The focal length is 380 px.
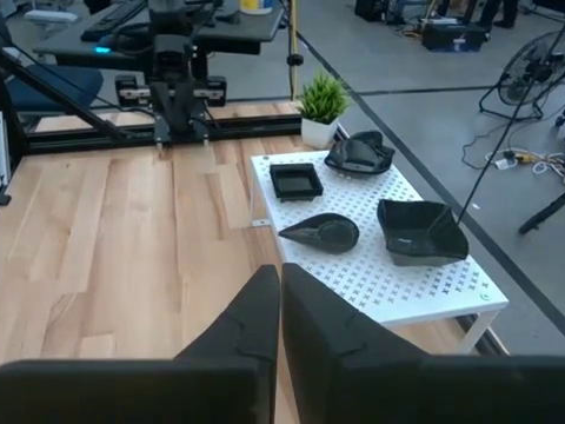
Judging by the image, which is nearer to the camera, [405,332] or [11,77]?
[405,332]

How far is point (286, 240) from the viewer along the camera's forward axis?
46.8 cm

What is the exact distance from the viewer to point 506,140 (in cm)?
286.4

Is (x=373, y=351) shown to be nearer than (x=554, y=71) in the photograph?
Yes

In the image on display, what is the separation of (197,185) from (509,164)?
2479 mm

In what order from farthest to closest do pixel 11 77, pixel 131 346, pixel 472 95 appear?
1. pixel 472 95
2. pixel 11 77
3. pixel 131 346

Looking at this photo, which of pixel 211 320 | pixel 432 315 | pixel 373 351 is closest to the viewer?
pixel 373 351

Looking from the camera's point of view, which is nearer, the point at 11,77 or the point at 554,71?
the point at 11,77

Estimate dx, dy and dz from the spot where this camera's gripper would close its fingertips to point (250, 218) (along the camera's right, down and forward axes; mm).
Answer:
(-60, -7, 585)

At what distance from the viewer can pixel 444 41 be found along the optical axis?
413.2 cm

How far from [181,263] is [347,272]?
0.288 metres

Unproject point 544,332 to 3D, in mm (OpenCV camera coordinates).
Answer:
(1057, 491, 1643)

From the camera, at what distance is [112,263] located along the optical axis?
1.926ft

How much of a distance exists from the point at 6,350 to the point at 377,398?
22.85 inches

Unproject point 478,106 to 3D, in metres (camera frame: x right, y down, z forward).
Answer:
(1.580, -0.856, 3.252)

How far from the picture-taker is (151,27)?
61.5 cm

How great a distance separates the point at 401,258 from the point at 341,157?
0.201 metres

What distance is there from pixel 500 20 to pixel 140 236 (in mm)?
5543

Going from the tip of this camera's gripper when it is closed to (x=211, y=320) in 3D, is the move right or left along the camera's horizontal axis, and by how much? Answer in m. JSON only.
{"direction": "left", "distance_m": 0.100}

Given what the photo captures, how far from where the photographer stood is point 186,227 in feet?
2.171

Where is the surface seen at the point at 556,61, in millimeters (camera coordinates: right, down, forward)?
(1980, -1093, 2968)

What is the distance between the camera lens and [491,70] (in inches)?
153.10

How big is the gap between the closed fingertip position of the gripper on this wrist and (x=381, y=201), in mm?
381

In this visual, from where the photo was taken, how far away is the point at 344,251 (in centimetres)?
45.4

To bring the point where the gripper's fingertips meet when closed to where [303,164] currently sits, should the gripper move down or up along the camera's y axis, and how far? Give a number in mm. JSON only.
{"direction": "up", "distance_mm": 88}

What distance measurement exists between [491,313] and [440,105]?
10.249 ft

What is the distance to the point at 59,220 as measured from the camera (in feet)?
2.131
